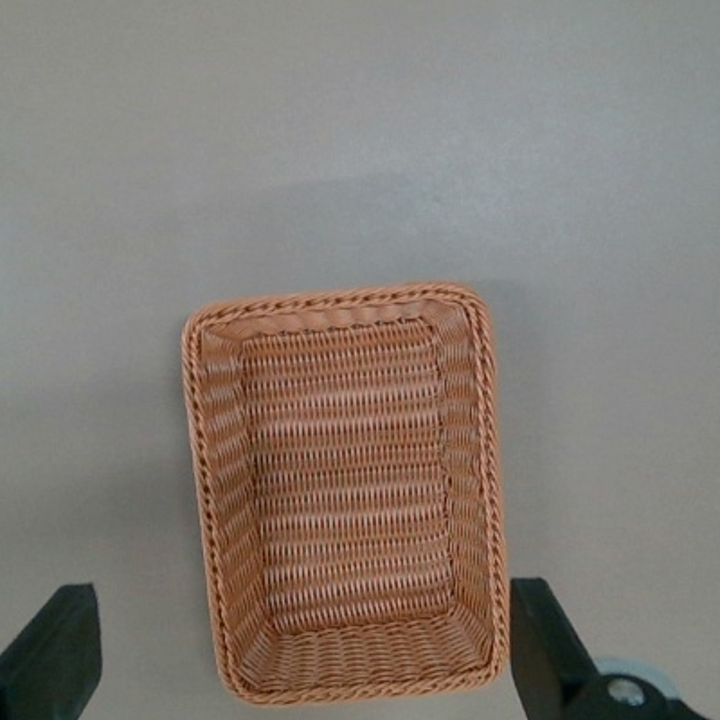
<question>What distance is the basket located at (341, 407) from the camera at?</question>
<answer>60.8 cm</answer>
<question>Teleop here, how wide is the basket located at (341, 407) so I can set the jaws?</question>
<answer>23.9 cm</answer>
